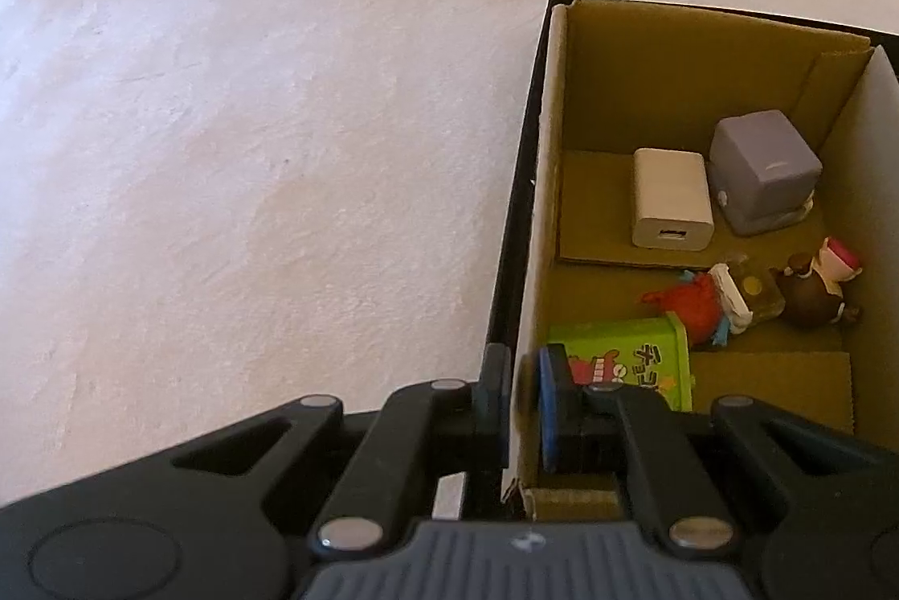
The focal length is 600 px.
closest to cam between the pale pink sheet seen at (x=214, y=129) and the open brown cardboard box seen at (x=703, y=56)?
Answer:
open brown cardboard box
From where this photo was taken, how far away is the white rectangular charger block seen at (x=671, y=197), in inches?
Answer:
10.9
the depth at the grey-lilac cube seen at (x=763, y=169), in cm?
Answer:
26.0
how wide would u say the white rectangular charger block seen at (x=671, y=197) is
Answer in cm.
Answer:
3.8
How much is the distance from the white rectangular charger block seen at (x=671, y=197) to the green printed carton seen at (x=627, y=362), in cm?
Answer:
11.0
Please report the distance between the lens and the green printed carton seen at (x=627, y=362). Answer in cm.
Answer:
19.1
